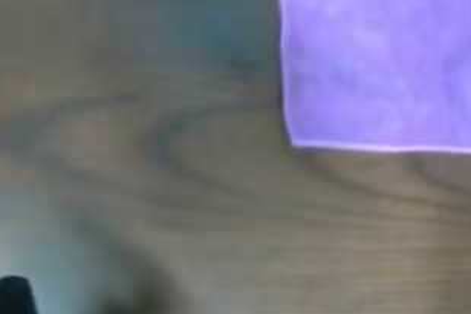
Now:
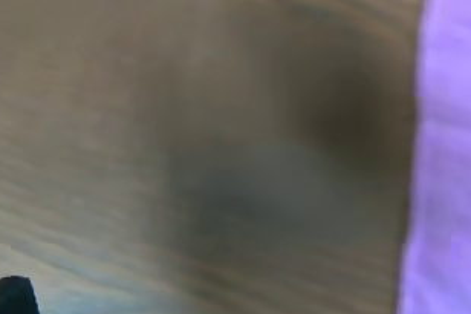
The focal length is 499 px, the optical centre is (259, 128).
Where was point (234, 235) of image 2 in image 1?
[162, 44]
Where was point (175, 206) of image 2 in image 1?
[116, 31]
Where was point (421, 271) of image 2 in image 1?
[291, 49]
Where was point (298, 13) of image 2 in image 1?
out of view
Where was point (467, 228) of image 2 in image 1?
[318, 18]
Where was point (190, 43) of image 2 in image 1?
out of view
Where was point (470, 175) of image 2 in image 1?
out of view
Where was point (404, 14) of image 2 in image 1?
out of view
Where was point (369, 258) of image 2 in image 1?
[256, 45]
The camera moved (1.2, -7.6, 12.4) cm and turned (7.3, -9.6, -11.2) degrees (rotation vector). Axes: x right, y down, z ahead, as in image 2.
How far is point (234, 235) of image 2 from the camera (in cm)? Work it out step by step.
Same point in image 1: (162, 44)
Lens distortion: small
Corrected for the turn = (162, 44) rotated by (-7.3, 9.6, 11.2) degrees = (259, 100)
Shift in y = 100 - 235 = -135 px
Pixels from centre = 100 - 128 = -28 px
Depth = (focal length × move down - pixels from centre × move ahead) / shift = (499 × (-7.6) - (-28) × 12.4) / (-135) = (-3792.4 - (-347.2)) / (-135) = -3445.2 / (-135) = 25.5 cm
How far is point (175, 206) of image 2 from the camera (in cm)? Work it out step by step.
Same point in image 1: (116, 31)
Lens distortion: small
Corrected for the turn = (116, 31) rotated by (-7.3, 9.6, 11.2) degrees = (219, 81)
Shift in y = 81 - 206 = -125 px
Pixels from centre = 81 - 128 = -47 px
Depth = (focal length × move down - pixels from centre × move ahead) / shift = (499 × (-7.6) - (-47) × 12.4) / (-125) = (-3792.4 - (-582.8)) / (-125) = -3209.6 / (-125) = 25.7 cm
